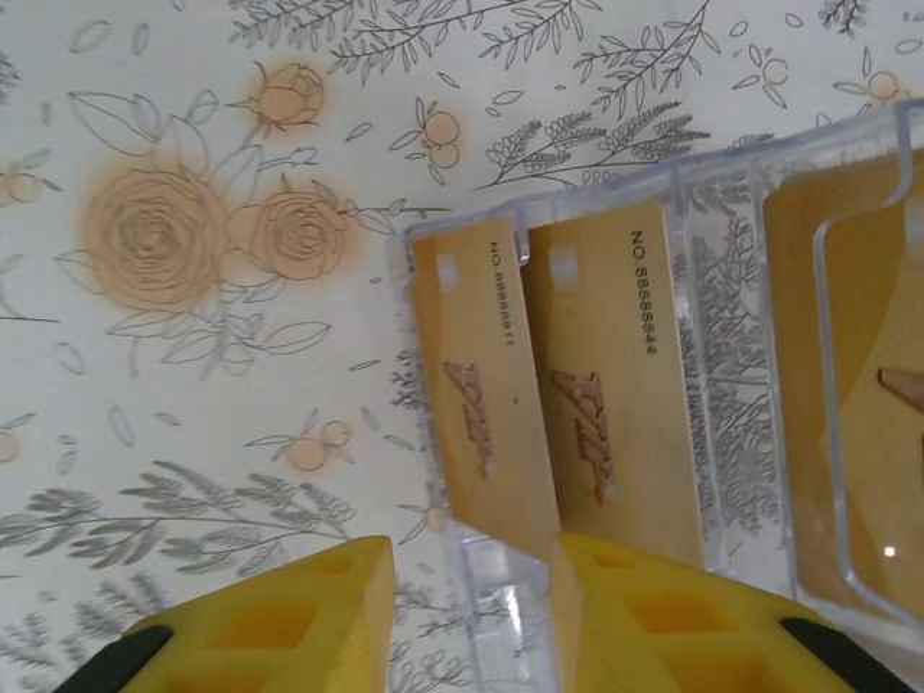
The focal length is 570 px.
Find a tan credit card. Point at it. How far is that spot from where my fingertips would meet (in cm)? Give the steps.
Where the fingertips would meet: pixel (473, 560), depth ≈ 9.3 cm
Tan credit card: pixel (469, 311), depth ≈ 14.3 cm
Ahead = object depth - fingertip depth = 14.3 - 9.3 = 5.0 cm
Right of the fingertips ≈ 0.0 cm
Down from the fingertips ≈ -4.4 cm
Distance = √(ahead² + right² + down²) = √(5.0² + 0.0² + (-4.4)²) = 6.7 cm
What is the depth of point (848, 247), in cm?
9.6
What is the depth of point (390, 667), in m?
0.187
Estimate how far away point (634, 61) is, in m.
0.171
